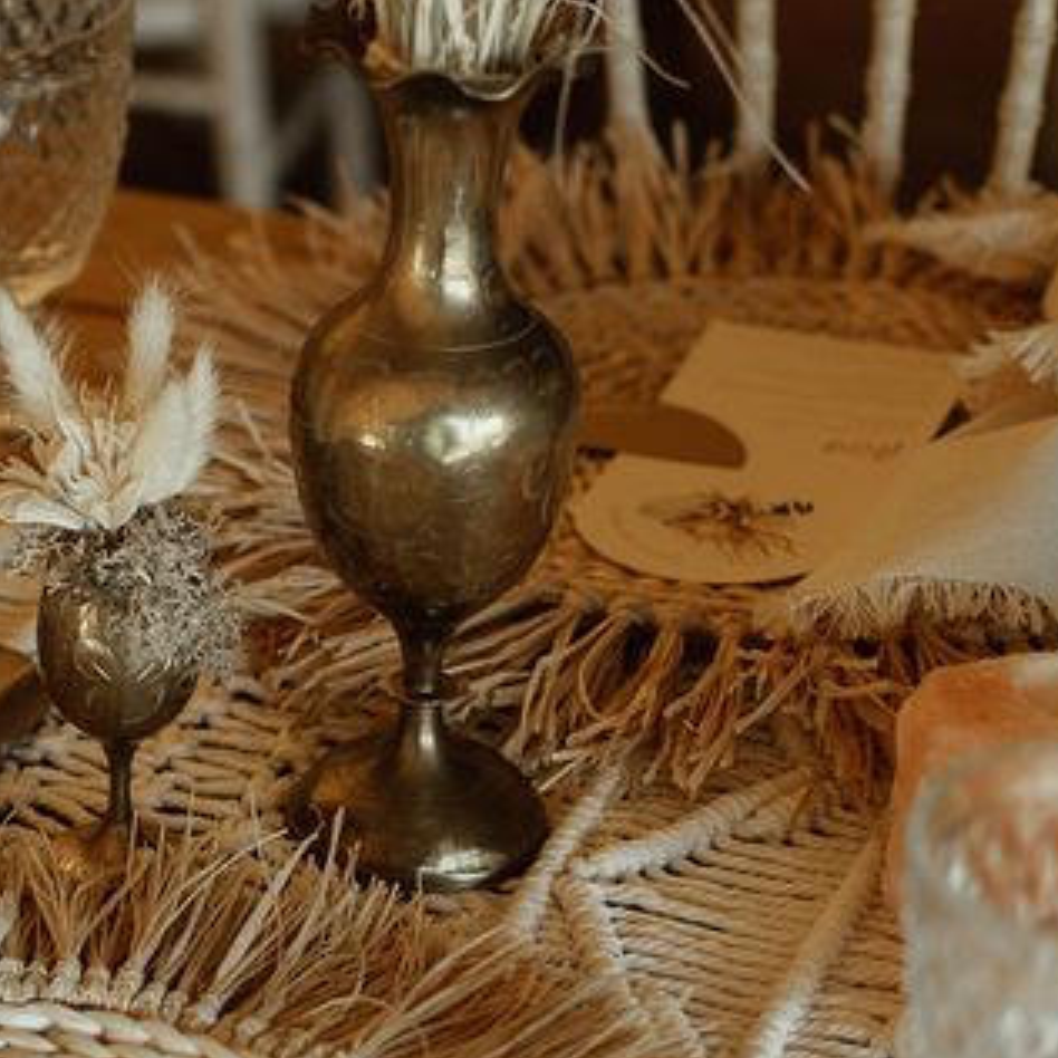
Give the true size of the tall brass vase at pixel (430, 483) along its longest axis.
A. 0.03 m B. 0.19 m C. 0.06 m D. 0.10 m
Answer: B. 0.19 m
